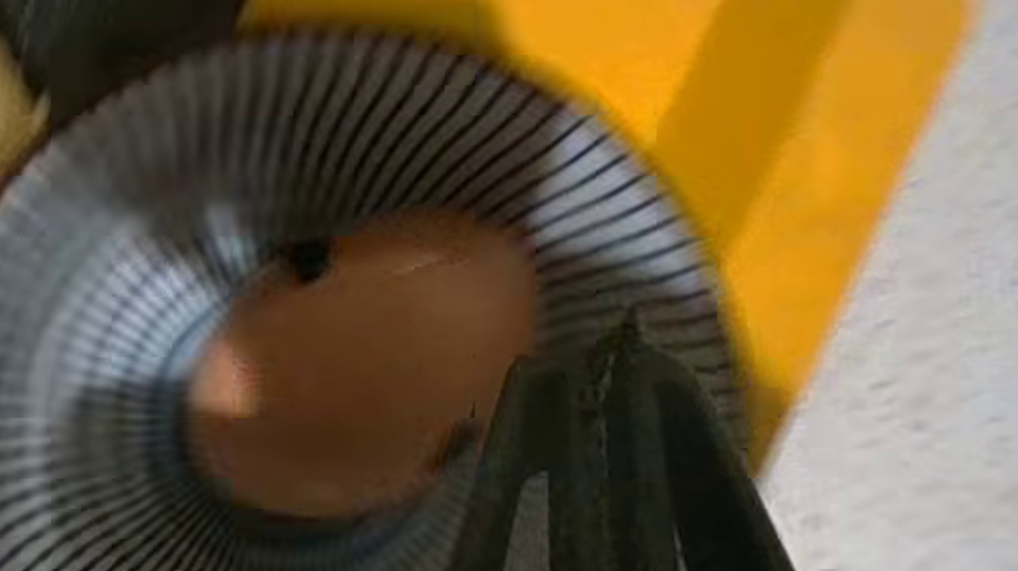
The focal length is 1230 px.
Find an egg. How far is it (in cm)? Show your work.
Pixel: (360, 358)
Edge pixels: (233, 502), (486, 223)
Apparent size = √((486 − 233)² + (502 − 223)²) = 377 px
True size ≈ 5.6 cm
Depth = focal length × true size / apparent size = 1230 × 5.6 / 377 = 18.3 cm
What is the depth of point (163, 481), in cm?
17.6
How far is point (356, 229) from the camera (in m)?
0.173
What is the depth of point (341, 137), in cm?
16.3
